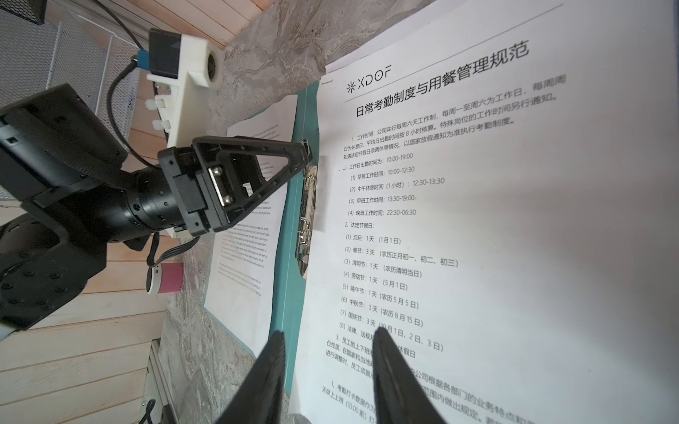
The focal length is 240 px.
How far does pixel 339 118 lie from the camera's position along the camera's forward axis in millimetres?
233

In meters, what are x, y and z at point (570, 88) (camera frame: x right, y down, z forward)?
(0.124, -0.056, 0.118)

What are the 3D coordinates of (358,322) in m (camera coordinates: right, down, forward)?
(0.028, 0.086, 0.189)

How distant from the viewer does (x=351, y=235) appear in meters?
0.20

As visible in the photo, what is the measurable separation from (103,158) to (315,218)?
17.8 cm

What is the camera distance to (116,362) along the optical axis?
0.62 m

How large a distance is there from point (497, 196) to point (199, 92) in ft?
0.74

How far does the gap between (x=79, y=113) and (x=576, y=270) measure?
0.31 m

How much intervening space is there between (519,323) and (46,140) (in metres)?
0.30

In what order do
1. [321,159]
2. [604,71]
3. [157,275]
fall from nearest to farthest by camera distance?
[604,71], [321,159], [157,275]

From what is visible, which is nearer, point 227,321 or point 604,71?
point 604,71

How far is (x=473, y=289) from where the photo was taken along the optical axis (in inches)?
5.41

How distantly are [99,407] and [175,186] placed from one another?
80.4 centimetres

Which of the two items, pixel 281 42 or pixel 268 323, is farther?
pixel 281 42

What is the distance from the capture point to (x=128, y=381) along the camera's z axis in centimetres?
64.0

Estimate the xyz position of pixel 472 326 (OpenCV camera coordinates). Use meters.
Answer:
(0.086, 0.063, 0.135)

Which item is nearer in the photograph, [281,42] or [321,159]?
[321,159]

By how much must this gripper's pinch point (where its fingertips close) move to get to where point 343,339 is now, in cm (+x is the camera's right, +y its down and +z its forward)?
(1.8, 5.2, 10.3)

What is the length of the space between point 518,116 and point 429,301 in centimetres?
11.4

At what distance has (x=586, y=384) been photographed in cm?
10.4

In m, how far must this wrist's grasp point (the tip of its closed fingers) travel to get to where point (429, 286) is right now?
0.09

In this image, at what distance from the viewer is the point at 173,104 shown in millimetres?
188

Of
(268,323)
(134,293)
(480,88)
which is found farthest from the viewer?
(134,293)

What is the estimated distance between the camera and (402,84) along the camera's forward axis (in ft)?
0.62

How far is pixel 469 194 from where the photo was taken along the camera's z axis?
0.14 m

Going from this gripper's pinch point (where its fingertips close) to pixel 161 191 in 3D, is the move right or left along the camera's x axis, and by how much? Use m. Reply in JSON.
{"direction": "left", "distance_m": 0.131}

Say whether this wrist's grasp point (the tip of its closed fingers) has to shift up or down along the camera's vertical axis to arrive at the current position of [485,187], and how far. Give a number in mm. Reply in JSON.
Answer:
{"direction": "up", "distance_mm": 62}
